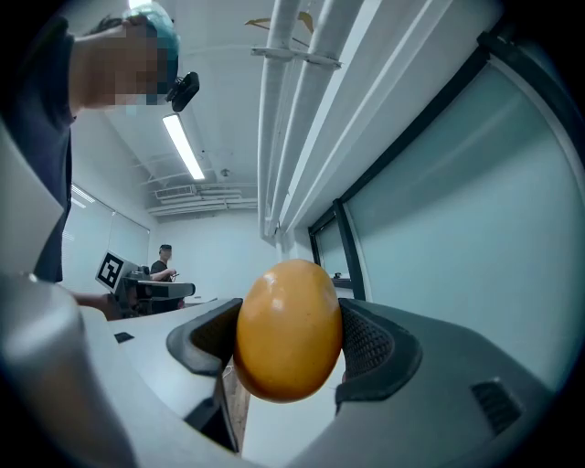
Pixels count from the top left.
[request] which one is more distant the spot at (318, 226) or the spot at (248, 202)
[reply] the spot at (248, 202)
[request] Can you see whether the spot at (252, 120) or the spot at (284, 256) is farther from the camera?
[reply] the spot at (284, 256)
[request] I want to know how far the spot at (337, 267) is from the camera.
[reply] 1.72 meters
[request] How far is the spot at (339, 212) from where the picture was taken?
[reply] 1.43 meters
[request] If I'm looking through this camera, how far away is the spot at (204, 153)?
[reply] 2.12 meters
